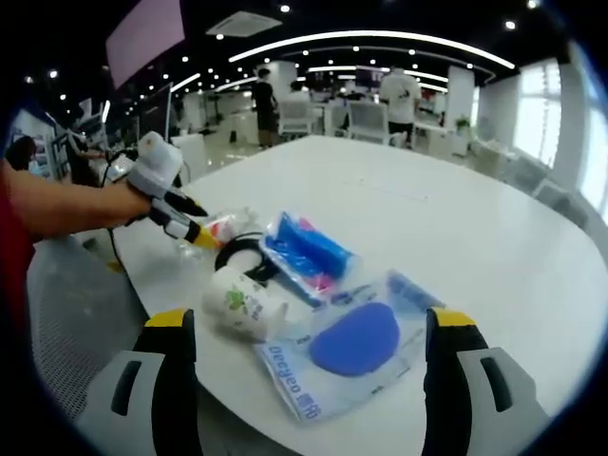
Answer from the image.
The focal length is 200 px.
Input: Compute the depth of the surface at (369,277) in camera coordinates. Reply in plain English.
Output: The distance from the camera to the surface at (369,277) is 11 inches.
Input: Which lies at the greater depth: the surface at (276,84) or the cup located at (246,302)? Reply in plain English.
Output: Between the surface at (276,84) and the cup located at (246,302), the object deeper in the scene is the surface at (276,84).
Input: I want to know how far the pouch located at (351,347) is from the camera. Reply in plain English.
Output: The distance between the lens and the pouch located at (351,347) is 7 inches.
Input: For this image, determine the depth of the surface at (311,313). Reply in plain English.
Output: From the viewpoint of this photo, the surface at (311,313) is 9 inches away.
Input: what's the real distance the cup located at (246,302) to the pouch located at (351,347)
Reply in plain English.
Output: The segment joining the cup located at (246,302) and the pouch located at (351,347) has a length of 5 inches.
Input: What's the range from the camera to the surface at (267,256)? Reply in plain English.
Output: Looking through the camera, the surface at (267,256) is about 11 inches away.
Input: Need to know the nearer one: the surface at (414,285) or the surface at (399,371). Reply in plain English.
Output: Weighing the surface at (414,285) against the surface at (399,371) for camera distance, the nearer is the surface at (399,371).
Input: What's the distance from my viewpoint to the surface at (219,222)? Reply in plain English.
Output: In camera coordinates, the surface at (219,222) has a depth of 13 inches.
